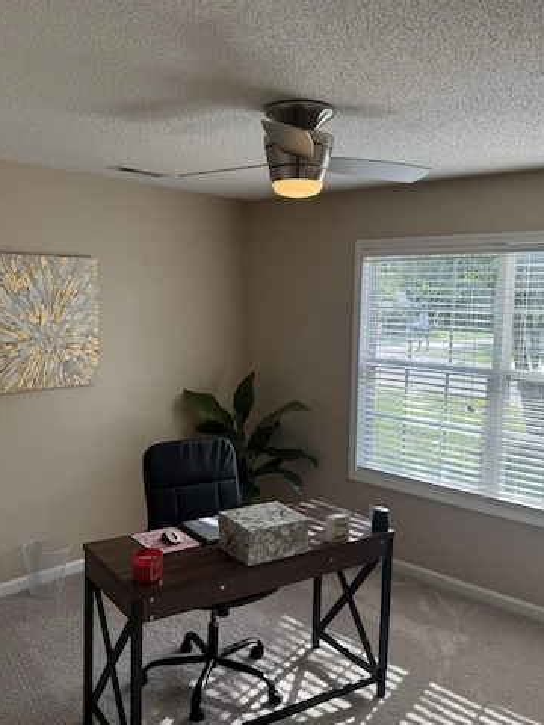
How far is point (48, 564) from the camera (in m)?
3.674
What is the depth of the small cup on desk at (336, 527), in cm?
260.9
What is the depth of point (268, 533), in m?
2.426
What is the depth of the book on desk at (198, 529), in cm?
264.3
